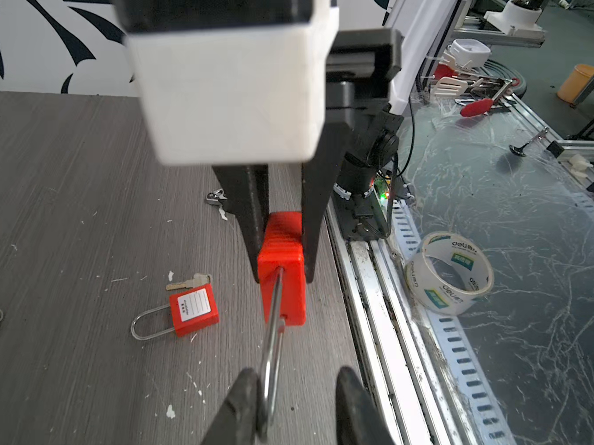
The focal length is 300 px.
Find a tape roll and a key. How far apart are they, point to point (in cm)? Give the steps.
Tape roll: pixel (449, 299), depth ≈ 34.2 cm
Key: pixel (200, 279), depth ≈ 35.7 cm
Gap across the image ≈ 29.4 cm
Depth gap = 35.7 - 34.2 = 1.5 cm
Total distance = sqrt(gap across the image^2 + depth gap^2) = sqrt(29.4^2 + 1.5^2) = 29.4 cm
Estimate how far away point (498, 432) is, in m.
0.295
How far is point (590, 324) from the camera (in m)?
0.381
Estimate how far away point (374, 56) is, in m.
0.119
